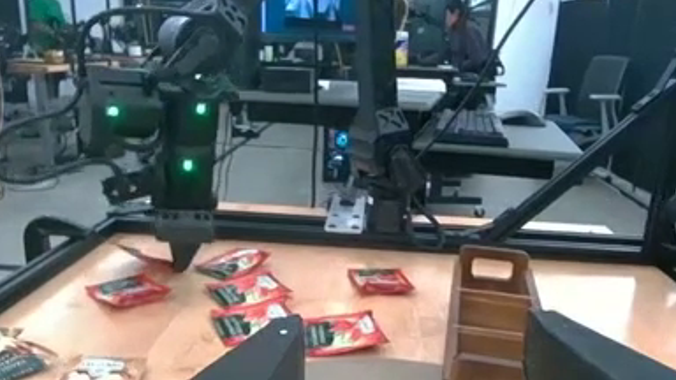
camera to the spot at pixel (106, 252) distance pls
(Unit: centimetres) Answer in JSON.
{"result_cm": 70.1}
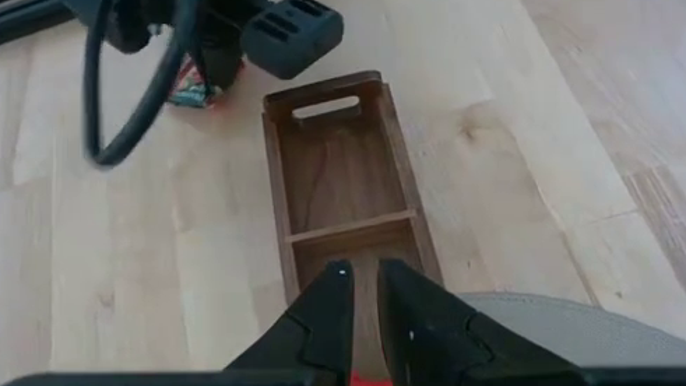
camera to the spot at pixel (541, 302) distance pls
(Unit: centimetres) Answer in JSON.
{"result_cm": 25.8}
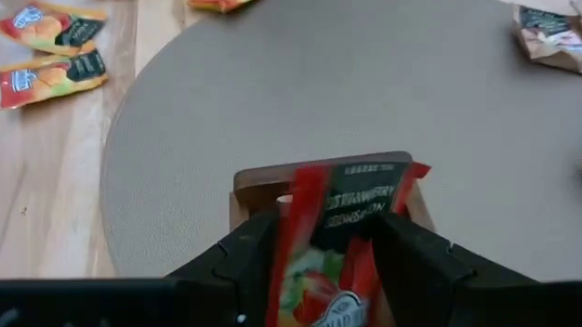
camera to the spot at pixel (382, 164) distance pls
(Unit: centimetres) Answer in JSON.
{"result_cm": 9.3}
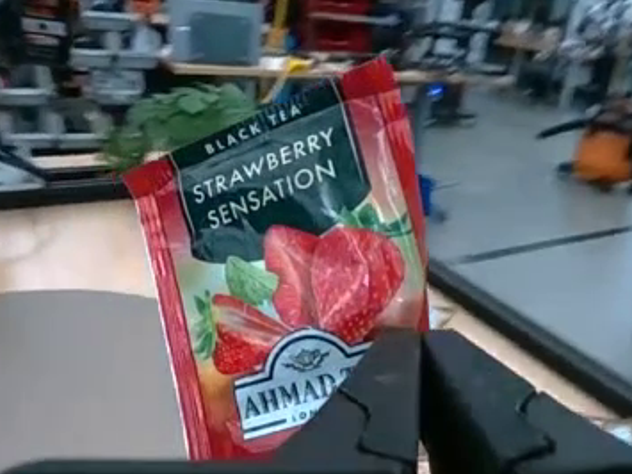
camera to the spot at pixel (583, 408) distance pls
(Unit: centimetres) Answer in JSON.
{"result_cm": 37.9}
